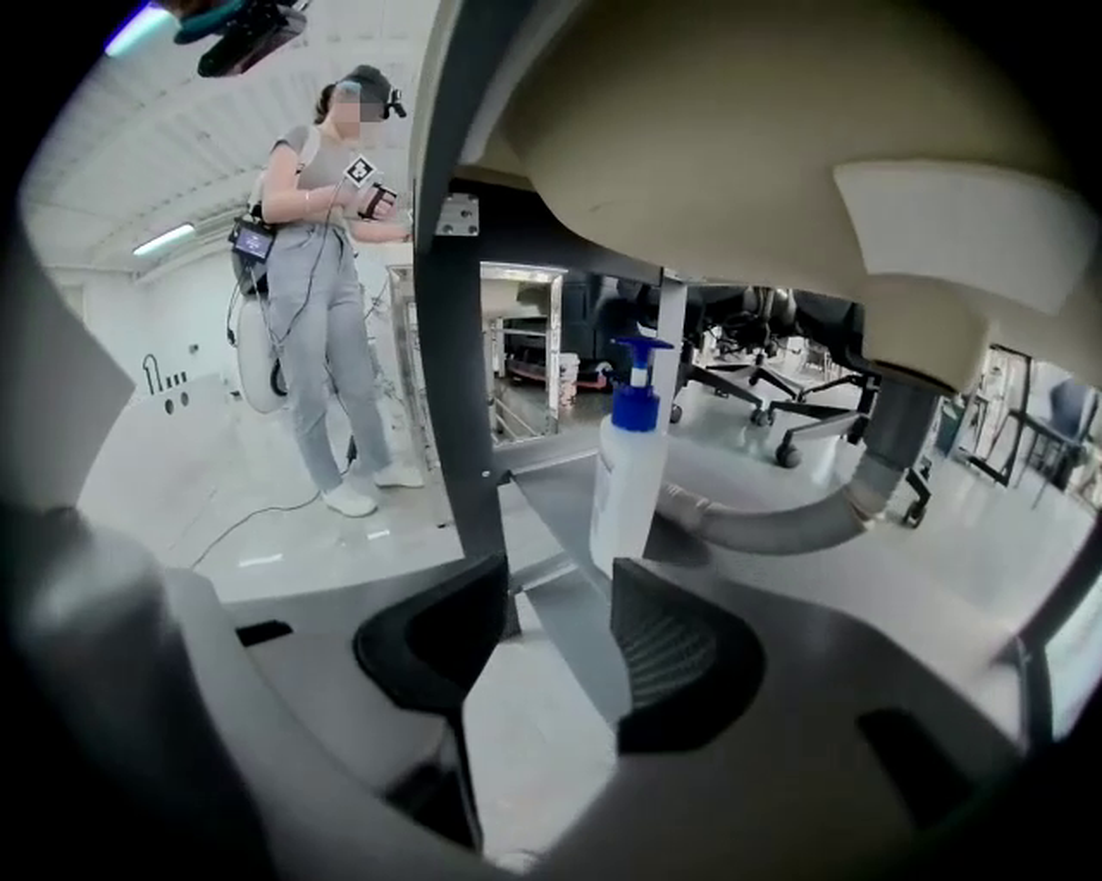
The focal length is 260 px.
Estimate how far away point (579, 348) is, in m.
1.085
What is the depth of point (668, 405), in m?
0.437
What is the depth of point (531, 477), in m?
0.320
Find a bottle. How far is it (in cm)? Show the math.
Position in the image: (632, 444)
Edge pixels: (597, 454), (664, 460)
Size in the image = sqrt((664 - 597)**2 + (460 - 454)**2) = 67 px
True size ~ 4.1 cm
Distance from the camera = focal length * true size / size in the image = 260 * 4.1 / 67 = 15.9 cm
